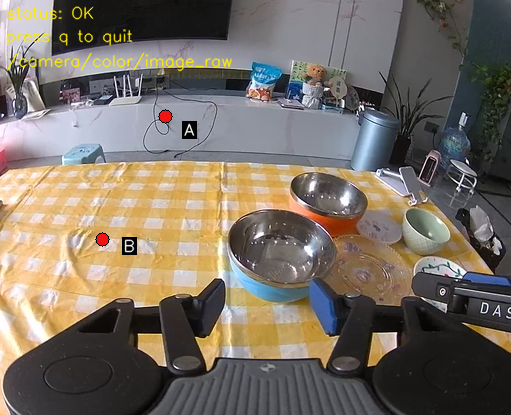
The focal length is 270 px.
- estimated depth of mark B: 0.36 metres
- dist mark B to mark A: 1.24 metres
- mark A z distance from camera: 1.43 metres
